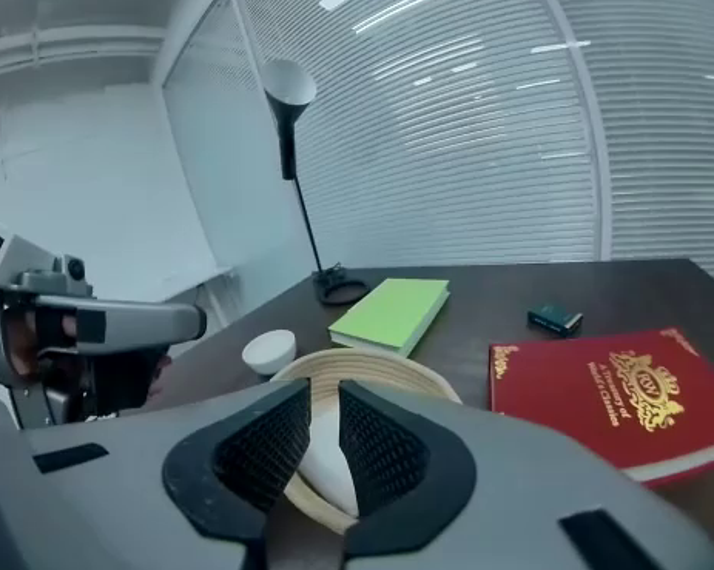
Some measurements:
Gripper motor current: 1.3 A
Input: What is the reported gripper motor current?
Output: 1.3 A
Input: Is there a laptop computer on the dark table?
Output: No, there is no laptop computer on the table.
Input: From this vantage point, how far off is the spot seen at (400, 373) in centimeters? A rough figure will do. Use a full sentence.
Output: The range from the camera to the spot seen at (400, 373) is 24 centimeters.
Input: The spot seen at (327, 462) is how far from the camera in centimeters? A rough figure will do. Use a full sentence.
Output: Along the camera's viewing axis, the spot seen at (327, 462) is 22 centimeters out.
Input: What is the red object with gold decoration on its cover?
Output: It is a thick hardcover book.
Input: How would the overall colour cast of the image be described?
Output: The image has a cool, bluish-green cast.
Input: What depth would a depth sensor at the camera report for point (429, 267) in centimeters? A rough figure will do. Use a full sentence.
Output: The distance from the camera to point (429, 267) is 71 centimeters.
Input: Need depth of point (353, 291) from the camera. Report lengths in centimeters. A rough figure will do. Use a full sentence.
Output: Seen from the camera, point (353, 291) lies at a depth of 65 centimeters.
